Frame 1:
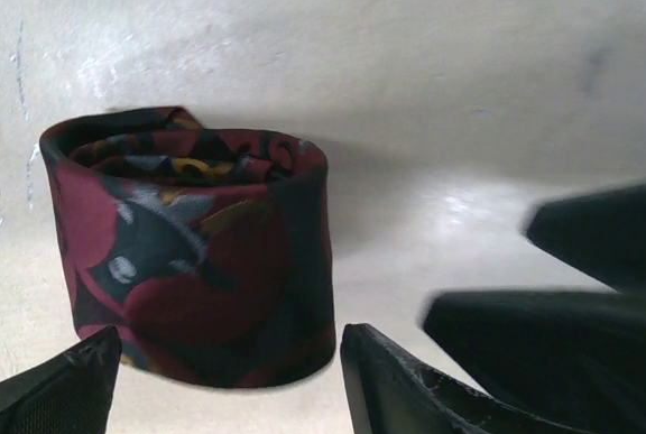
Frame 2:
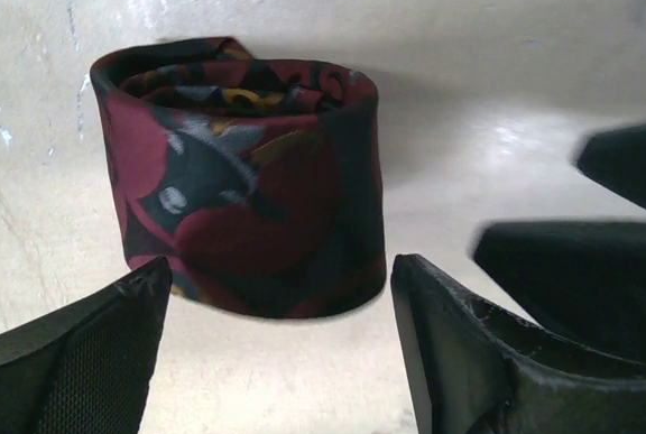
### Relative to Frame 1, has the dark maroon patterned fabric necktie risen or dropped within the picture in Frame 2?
risen

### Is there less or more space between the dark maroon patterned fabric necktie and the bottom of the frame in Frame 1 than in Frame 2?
less

